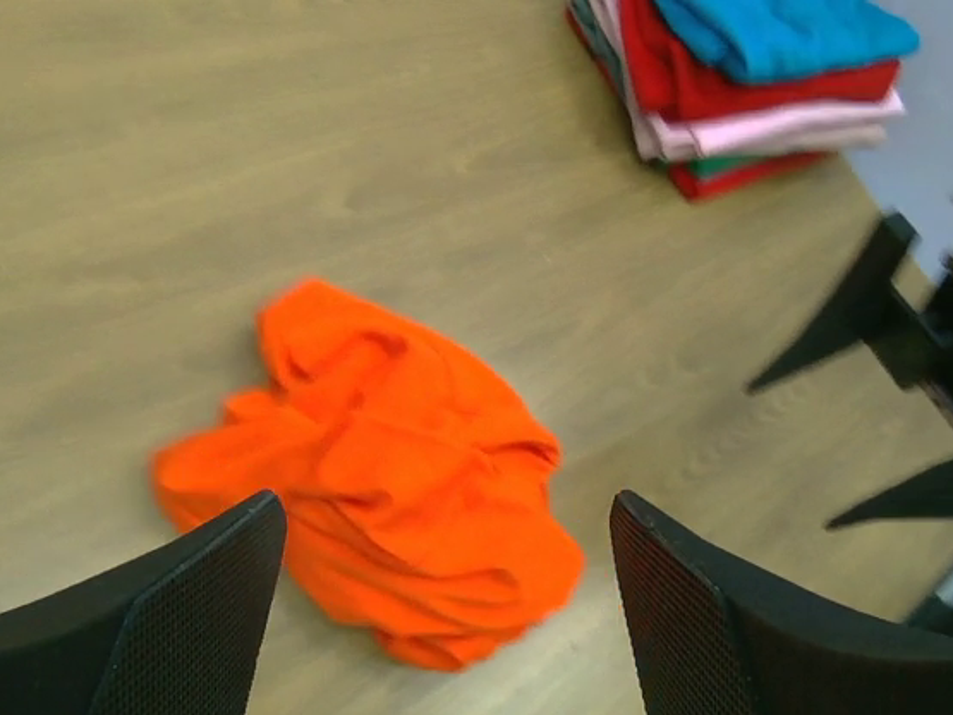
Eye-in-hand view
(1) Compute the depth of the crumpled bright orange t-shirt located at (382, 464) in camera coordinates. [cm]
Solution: Around 30.3 cm
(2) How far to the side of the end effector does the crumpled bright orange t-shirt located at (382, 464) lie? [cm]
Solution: Left 3.4 cm
